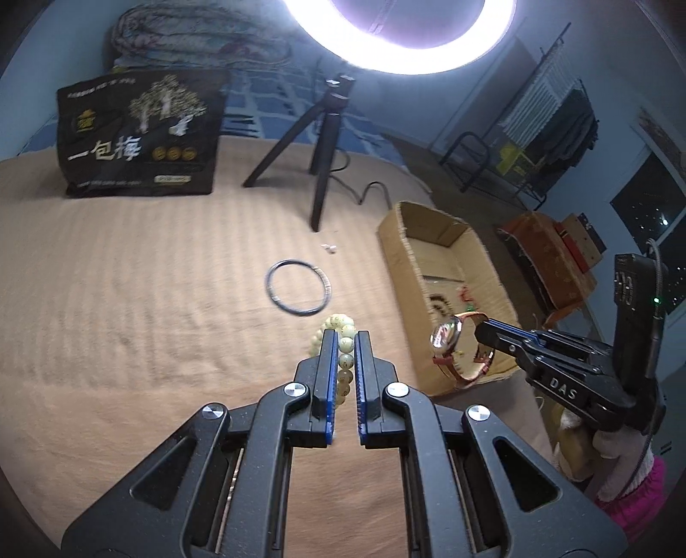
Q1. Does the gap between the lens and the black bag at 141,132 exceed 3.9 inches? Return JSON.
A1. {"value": true}

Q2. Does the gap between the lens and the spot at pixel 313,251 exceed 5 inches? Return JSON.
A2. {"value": true}

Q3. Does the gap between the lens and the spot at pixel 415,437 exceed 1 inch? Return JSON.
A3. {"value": true}

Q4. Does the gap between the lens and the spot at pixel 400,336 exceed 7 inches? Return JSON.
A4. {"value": true}

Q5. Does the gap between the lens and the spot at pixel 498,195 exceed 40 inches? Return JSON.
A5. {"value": true}

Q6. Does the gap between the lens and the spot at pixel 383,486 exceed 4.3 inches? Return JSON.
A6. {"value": true}

